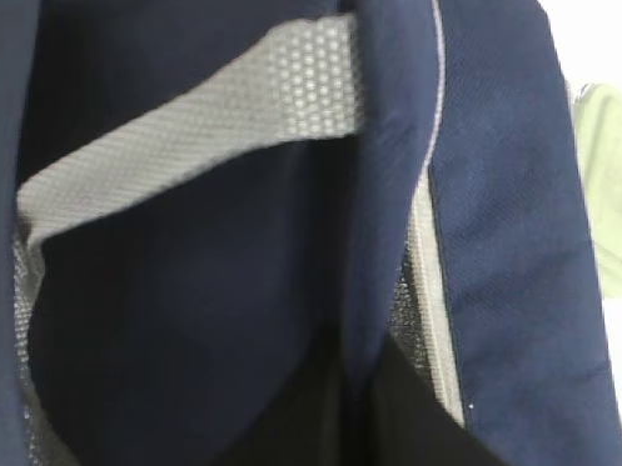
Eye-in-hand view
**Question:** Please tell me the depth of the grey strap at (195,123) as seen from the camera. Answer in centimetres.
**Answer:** The grey strap at (195,123) sits about 10.3 centimetres away.

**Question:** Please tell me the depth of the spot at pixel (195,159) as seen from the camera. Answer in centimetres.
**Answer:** The spot at pixel (195,159) sits about 10.6 centimetres away.

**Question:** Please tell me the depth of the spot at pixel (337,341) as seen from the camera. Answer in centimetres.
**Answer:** The spot at pixel (337,341) sits about 10.9 centimetres away.

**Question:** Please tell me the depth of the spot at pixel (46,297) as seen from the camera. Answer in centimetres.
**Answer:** The spot at pixel (46,297) sits about 13.1 centimetres away.

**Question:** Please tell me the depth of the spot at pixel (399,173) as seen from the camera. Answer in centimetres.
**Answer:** The spot at pixel (399,173) sits about 9.8 centimetres away.

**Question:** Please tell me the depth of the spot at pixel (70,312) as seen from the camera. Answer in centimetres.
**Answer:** The spot at pixel (70,312) sits about 13.1 centimetres away.

